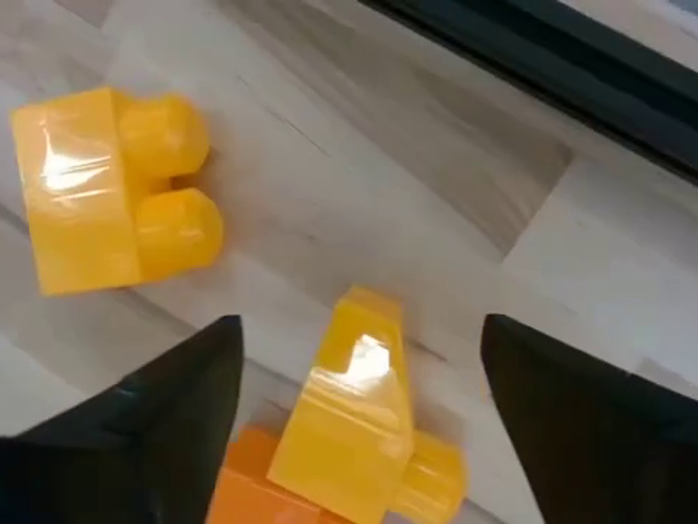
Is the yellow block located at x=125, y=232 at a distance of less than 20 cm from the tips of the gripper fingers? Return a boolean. true
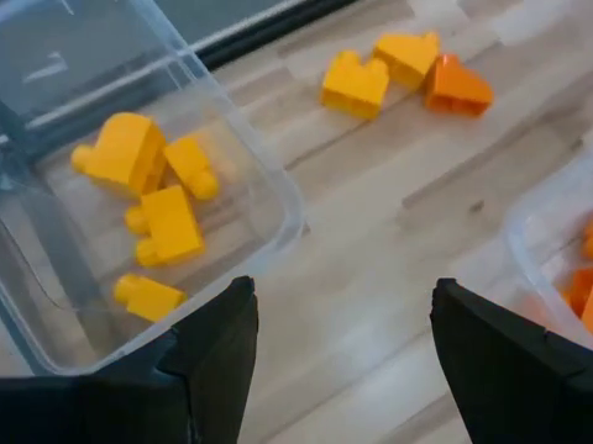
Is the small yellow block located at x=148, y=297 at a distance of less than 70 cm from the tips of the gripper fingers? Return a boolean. true
